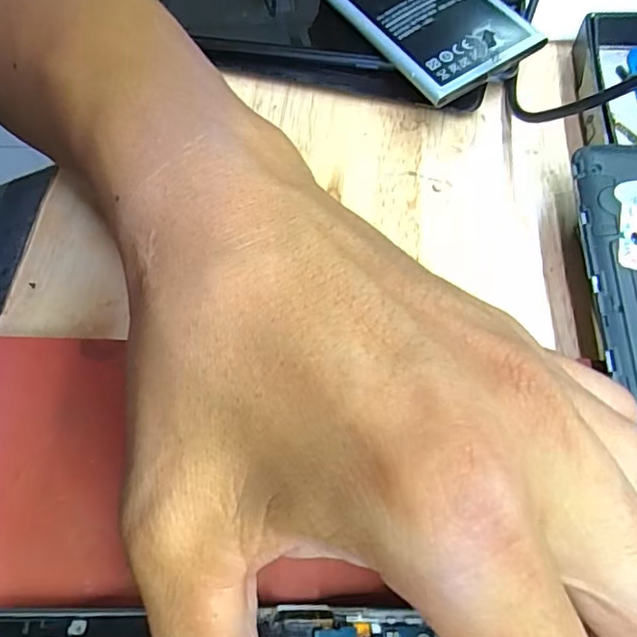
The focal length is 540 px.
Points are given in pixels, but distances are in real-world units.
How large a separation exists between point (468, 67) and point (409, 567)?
17.8 cm

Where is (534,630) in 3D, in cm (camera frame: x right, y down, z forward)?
(3.1, 4.5, 8.1)

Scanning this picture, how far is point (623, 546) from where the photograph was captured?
3.60 inches

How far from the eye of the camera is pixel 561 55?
0.224 metres

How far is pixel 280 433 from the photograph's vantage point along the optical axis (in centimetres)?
8.9

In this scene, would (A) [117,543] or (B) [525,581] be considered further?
(A) [117,543]

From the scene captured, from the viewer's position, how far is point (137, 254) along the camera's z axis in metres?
0.112

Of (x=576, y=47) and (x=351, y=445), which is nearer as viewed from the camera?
(x=351, y=445)

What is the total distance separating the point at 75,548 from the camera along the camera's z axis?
146 millimetres

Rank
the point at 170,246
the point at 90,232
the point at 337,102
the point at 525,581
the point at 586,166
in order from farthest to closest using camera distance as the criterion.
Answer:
the point at 337,102, the point at 90,232, the point at 586,166, the point at 170,246, the point at 525,581

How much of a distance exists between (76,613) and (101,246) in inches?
4.51

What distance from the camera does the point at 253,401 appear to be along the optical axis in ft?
0.303

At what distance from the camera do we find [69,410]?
0.161m

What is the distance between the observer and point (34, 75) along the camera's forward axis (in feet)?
0.481

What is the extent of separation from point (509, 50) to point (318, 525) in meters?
0.186

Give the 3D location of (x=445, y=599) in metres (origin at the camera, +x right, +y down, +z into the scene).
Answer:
(0.018, 0.039, 0.078)

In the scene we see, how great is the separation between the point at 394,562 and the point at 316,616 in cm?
6.5

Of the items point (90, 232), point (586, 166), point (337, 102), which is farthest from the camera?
point (337, 102)

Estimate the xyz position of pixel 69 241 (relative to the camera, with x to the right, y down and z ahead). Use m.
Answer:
(-0.091, -0.028, 0.194)

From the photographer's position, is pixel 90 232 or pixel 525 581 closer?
pixel 525 581

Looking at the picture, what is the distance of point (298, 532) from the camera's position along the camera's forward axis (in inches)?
3.56

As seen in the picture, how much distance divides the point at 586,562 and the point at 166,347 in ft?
0.267
